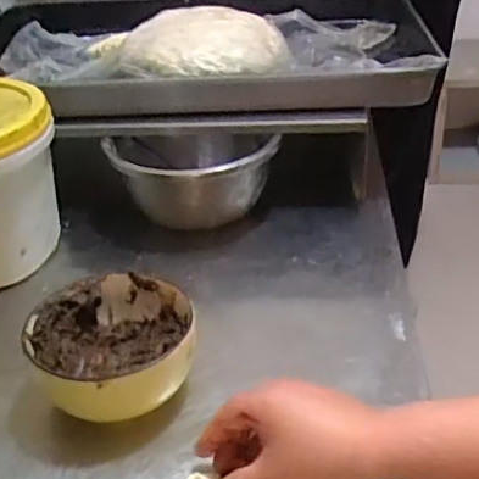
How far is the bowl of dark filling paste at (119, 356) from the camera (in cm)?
54.9
